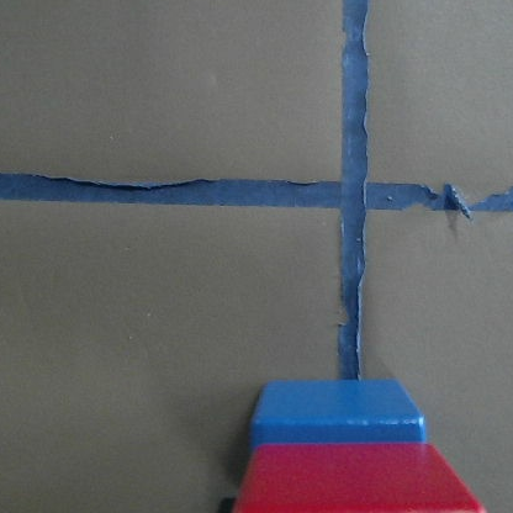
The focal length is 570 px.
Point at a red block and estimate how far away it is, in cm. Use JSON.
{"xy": [327, 476], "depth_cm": 13.6}
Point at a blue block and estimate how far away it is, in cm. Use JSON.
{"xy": [344, 411], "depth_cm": 17.1}
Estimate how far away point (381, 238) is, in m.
0.213
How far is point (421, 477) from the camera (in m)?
0.135
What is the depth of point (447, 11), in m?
0.219
